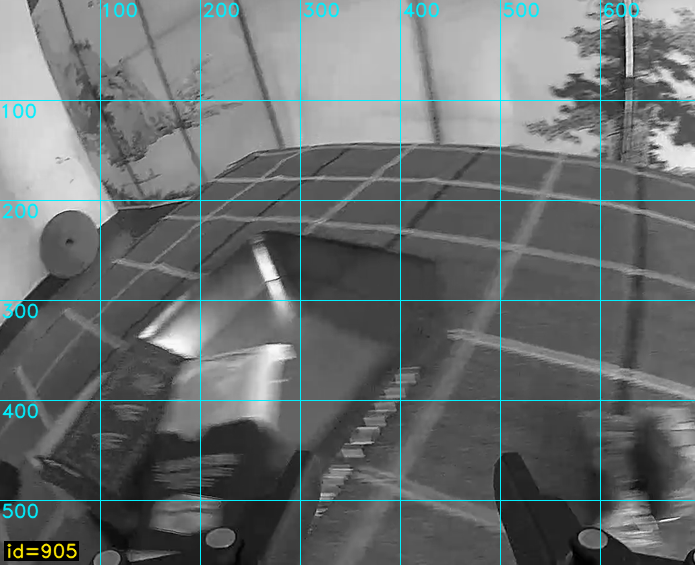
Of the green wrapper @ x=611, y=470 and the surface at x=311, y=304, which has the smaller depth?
green wrapper @ x=611, y=470
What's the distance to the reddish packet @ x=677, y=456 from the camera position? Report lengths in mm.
119
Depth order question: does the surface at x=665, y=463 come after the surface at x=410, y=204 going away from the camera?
nope
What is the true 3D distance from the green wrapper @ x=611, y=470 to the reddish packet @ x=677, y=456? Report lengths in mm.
33
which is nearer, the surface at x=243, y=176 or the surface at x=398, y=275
surface at x=398, y=275
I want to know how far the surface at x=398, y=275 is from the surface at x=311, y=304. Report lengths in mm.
83
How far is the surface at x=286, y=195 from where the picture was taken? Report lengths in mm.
521
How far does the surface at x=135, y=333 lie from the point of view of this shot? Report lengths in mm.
366
